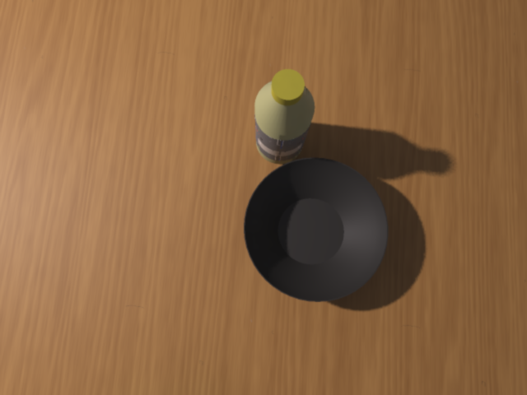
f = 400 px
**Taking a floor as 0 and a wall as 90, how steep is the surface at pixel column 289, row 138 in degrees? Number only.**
89

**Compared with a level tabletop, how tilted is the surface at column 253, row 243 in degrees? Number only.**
52

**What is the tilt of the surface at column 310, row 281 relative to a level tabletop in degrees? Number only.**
47

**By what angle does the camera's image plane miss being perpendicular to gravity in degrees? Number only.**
10

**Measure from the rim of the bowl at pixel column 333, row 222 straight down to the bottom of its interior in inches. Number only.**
2

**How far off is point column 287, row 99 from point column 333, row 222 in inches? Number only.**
8

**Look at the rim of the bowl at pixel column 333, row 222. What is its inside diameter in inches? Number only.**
6

